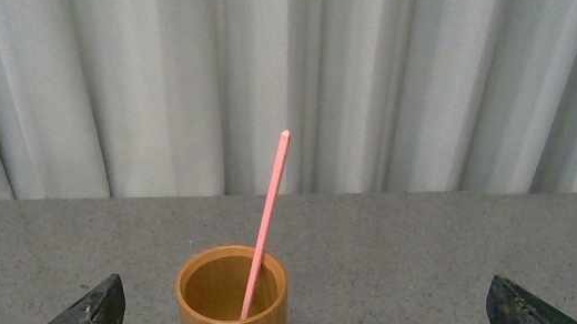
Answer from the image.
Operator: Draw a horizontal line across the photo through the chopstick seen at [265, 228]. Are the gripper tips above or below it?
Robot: Below
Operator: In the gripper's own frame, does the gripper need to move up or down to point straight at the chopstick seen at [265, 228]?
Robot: Down
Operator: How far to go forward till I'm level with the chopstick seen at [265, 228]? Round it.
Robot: About 20 cm
